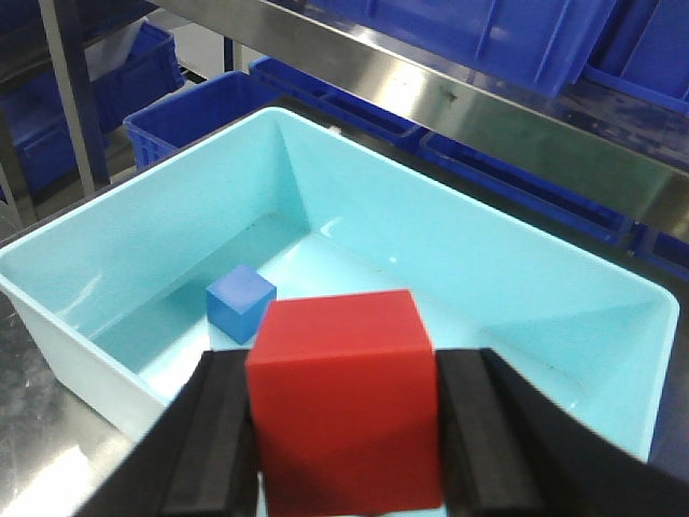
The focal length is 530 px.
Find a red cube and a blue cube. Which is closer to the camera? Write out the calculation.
Red cube: at (347, 403), depth ≈ 9.6 cm
Blue cube: at (238, 302), depth ≈ 35.9 cm
Comparison: 9.6 < 35.9
Answer: red cube
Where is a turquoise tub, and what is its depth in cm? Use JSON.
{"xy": [65, 295], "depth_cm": 32.2}
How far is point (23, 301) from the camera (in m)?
0.255
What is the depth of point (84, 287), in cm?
33.2
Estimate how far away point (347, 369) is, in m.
0.093
